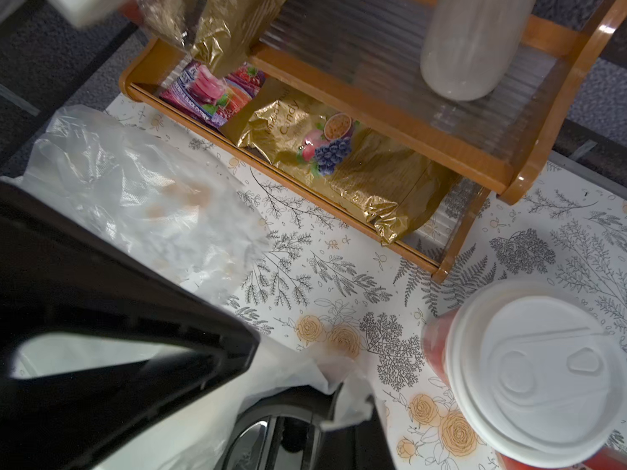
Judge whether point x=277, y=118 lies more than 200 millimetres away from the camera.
yes
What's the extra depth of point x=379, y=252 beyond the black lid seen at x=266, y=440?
approximately 196 millimetres
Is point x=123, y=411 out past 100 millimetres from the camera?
no
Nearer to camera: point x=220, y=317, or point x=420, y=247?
point x=220, y=317
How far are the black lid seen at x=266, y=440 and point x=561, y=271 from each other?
approximately 357 millimetres
